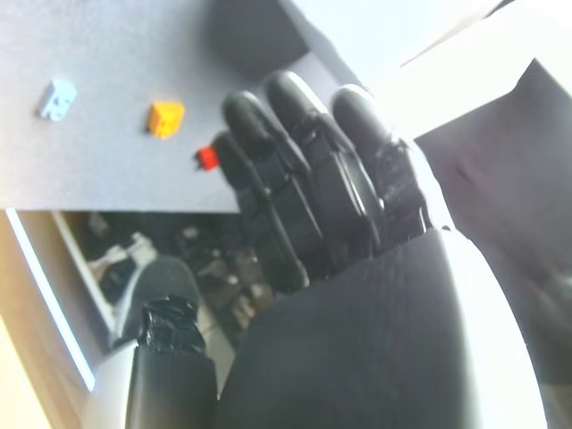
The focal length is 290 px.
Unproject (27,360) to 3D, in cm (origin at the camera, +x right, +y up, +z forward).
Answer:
(-41.2, -19.6, 42.2)

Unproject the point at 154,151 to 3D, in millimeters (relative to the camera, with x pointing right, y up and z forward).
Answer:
(-192, 97, 373)

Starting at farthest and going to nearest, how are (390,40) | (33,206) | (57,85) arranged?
1. (33,206)
2. (57,85)
3. (390,40)

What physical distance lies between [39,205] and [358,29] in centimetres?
38.8

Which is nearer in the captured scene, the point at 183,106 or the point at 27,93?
the point at 27,93

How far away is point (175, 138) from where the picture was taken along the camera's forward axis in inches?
14.83

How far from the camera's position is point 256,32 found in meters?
0.305

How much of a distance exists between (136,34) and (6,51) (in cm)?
8.8

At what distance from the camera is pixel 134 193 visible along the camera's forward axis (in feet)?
1.397

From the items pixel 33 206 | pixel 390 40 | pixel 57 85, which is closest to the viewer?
pixel 390 40

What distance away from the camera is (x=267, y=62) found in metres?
0.349

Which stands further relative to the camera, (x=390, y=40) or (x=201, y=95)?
(x=201, y=95)

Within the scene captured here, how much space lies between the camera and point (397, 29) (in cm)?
16.7

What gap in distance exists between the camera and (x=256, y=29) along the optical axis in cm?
30.2

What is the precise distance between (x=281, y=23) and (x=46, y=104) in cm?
23.3

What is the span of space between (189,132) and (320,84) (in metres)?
0.211

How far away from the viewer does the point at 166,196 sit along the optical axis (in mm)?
482

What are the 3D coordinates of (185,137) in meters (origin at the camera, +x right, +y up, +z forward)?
(-0.156, 0.118, 0.383)

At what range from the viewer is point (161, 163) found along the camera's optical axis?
1.322 feet

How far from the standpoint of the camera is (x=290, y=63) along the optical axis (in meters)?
0.372

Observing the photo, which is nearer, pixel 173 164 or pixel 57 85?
pixel 57 85

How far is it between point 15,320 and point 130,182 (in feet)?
0.964

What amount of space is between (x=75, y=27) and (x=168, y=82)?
9.3cm
